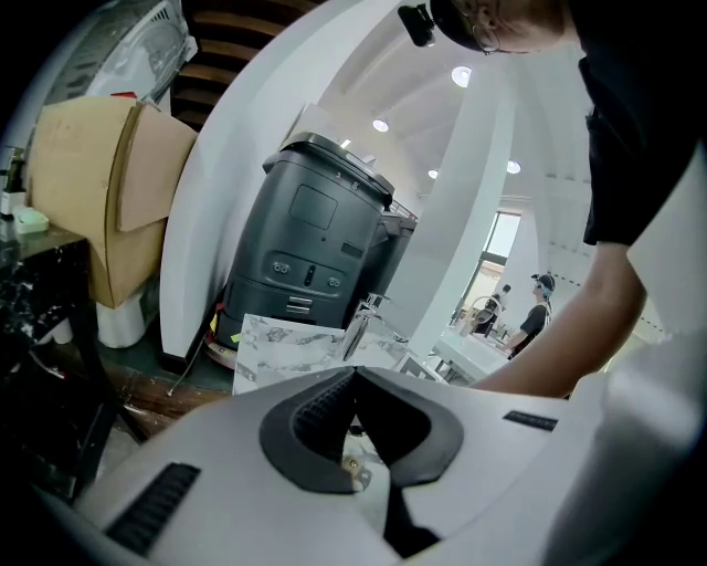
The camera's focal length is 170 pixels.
Depth to pixel 263,371, please. I need it in centimetres. -> 24.7 centimeters.
What's the range from the camera to pixel 428,213 (centimetres)? -> 66.0 centimeters.
Looking at this photo, what's the depth of pixel 234,167 (centimetres)? -> 47.4 centimeters.
Find the distance between pixel 426,206 and the camera. I need it in centimetres. -> 67.4 centimeters.
Measure pixel 234,167 to pixel 358,328, straight line. I need it in centimetres. -> 71.6 centimeters.
